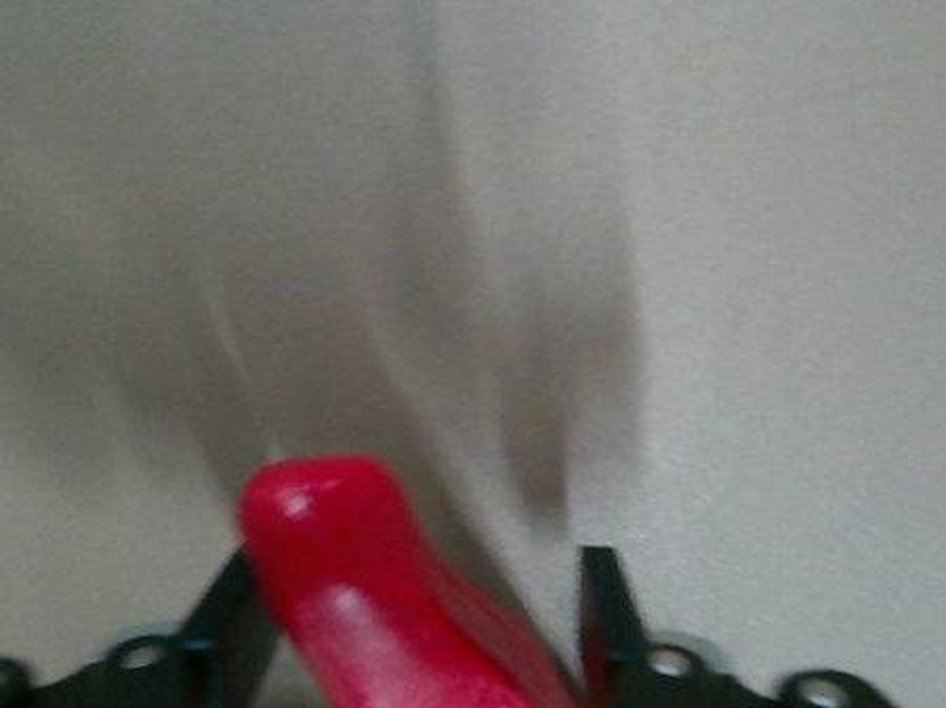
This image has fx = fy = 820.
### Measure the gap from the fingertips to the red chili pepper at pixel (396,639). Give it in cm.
3.4 cm

